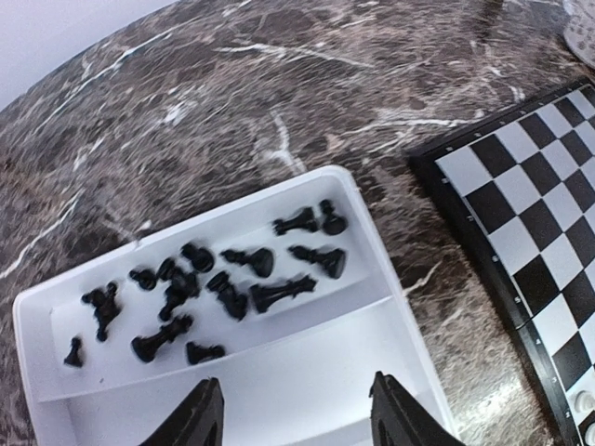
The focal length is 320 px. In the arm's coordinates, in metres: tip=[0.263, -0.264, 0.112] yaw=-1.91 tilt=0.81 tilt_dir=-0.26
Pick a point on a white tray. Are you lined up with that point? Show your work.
White tray: pixel (300, 364)
Going straight down, the gripper lands at: (309, 372)
Gap right in the picture ~ -0.006 m
Gap up in the picture ~ 0.005 m
Picture right, in the arm's axes = (cos(yaw), sin(yaw)) = (cos(-1.91), sin(-1.91)) = (-0.333, -0.943)
Picture up, in the arm's axes = (-sin(yaw), cos(yaw)) = (0.943, -0.333)
Move = gap right * picture right + gap up * picture up = -0.006 * (-0.333, -0.943) + 0.005 * (0.943, -0.333) = (0.007, 0.004) m
Target = tip + move = (0.263, -0.264) + (0.007, 0.004) = (0.270, -0.260) m
Distance to move = sqrt(0.007**2 + 0.004**2) = 0.008 m
Lined up (within 0.02 m)? 0.008 < 0.02, so yes
